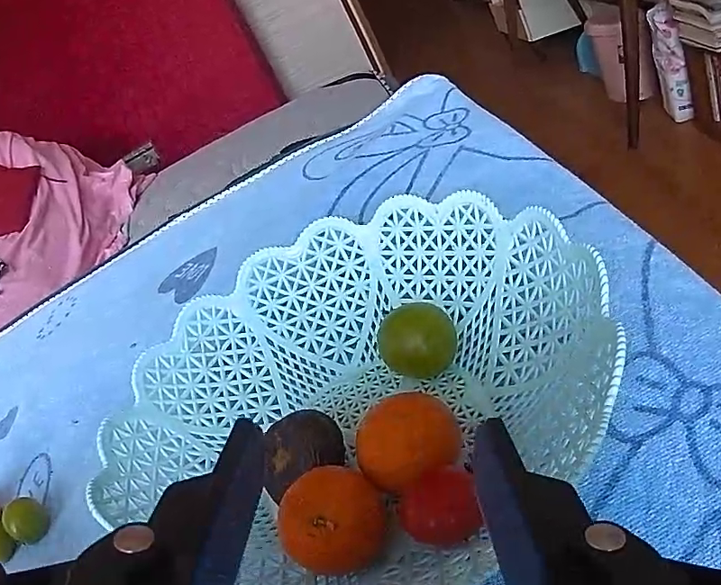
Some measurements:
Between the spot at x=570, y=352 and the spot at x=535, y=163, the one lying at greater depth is the spot at x=535, y=163.
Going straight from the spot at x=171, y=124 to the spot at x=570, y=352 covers 123.8in.
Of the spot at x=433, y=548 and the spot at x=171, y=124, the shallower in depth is the spot at x=433, y=548.
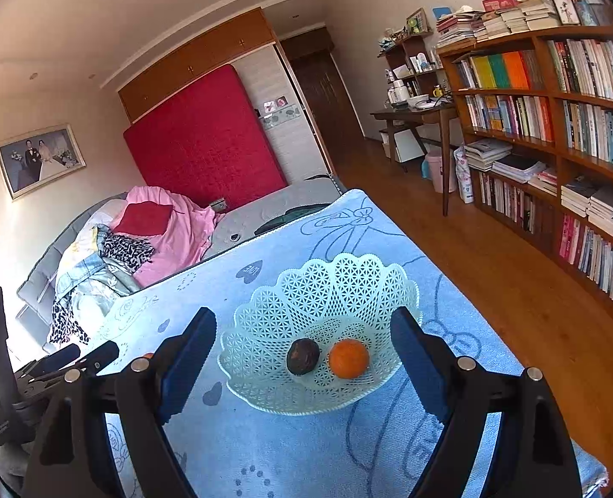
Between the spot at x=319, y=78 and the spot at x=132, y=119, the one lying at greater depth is the spot at x=319, y=78.
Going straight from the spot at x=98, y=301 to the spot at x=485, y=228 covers 85.8in.
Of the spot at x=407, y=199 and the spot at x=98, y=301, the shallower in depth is the spot at x=98, y=301.
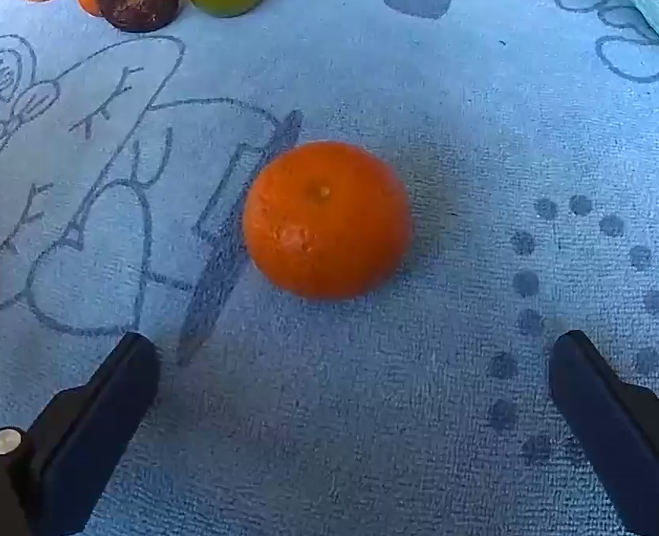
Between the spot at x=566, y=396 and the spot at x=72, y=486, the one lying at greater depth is the spot at x=566, y=396.
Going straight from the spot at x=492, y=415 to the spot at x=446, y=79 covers 4.6in.
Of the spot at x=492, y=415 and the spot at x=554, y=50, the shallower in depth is the spot at x=492, y=415.
